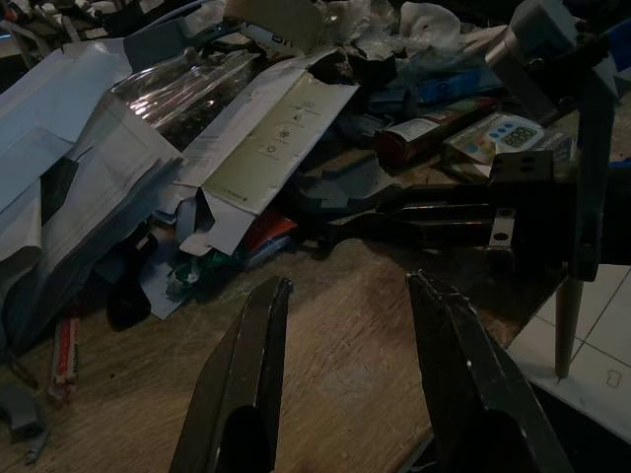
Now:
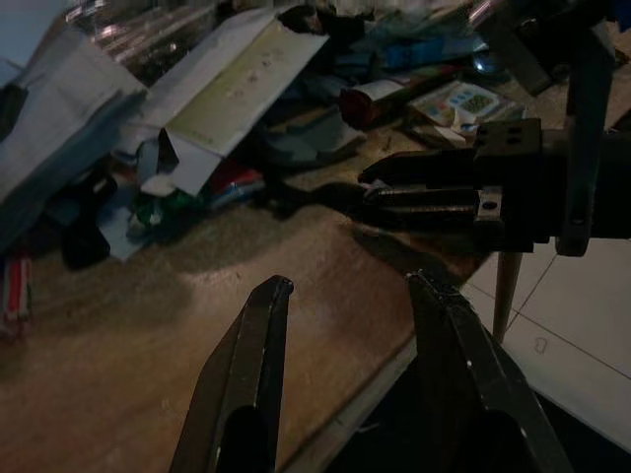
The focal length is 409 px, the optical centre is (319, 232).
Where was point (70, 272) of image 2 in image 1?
[114, 332]
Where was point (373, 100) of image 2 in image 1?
[407, 140]
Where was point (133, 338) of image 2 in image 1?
[170, 403]
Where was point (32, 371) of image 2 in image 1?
[76, 437]
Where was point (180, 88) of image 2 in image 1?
[216, 145]
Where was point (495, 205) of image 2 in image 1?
moved
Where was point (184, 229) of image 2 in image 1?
[221, 284]
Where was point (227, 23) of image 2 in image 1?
[261, 76]
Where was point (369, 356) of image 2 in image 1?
[407, 425]
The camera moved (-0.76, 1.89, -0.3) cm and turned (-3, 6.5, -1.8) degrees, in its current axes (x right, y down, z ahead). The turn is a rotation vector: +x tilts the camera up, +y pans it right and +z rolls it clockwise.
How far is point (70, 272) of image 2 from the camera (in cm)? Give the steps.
Same point in image 1: (114, 332)
Lens distortion: small
With the camera's turn undone = (114, 332) rotated by (3, -6.5, 1.8) degrees = (52, 308)
Shift in y = 308 - 272 = 36 px
Pixels from centre = 308 - 232 = 76 px
Depth = (focal length × move down - pixels from centre × move ahead) / shift = (409 × 1.89 - 76 × (-0.3)) / 36 = (773.01 - (-22.8)) / 36 = 795.81 / 36 = 22.1 cm
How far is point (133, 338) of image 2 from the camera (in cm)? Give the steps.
Same point in image 1: (170, 403)
Lens distortion: small
With the camera's turn undone = (170, 403) rotated by (3, -6.5, 1.8) degrees = (113, 381)
Shift in y = 381 - 338 = 43 px
Pixels from centre = 381 - 232 = 149 px
Depth = (focal length × move down - pixels from centre × move ahead) / shift = (409 × 1.89 - 149 × (-0.3)) / 43 = (773.01 - (-44.7)) / 43 = 817.71 / 43 = 19.0 cm
